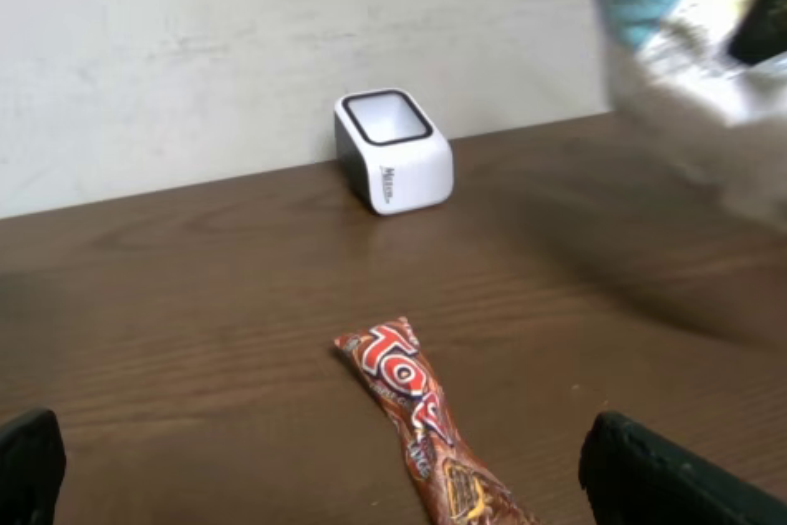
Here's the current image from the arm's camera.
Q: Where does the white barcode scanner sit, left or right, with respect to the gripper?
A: In the photo, the white barcode scanner is found to the right of the gripper.
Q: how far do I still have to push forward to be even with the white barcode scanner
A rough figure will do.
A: Along where the gripper points, the separation between its tips and the white barcode scanner is 42 cm.
